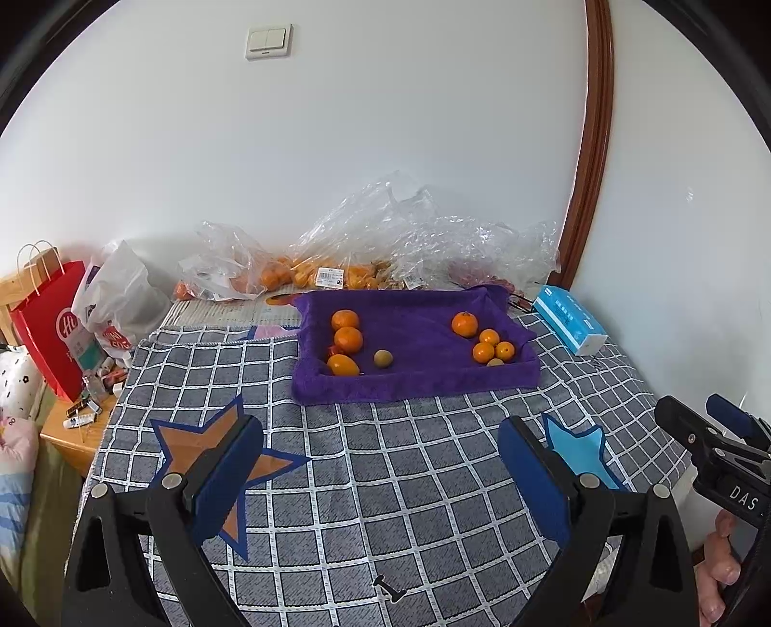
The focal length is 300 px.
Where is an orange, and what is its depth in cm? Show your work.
Pixel: (349, 338)
Edge pixels: (337, 330), (360, 348)
Apparent size = sqrt((360 - 337)^2 + (348 - 330)^2) = 29 px
Actual size: about 4.1 cm
Distance from the camera = focal length * actual size / apparent size = 300 * 4.1 / 29 = 42.4 cm
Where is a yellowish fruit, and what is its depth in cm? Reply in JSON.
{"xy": [384, 358], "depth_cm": 40.0}
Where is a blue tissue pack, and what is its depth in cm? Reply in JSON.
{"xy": [577, 327], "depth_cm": 46.3}
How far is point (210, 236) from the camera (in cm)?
38.2
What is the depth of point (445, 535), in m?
0.23
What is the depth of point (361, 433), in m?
0.32
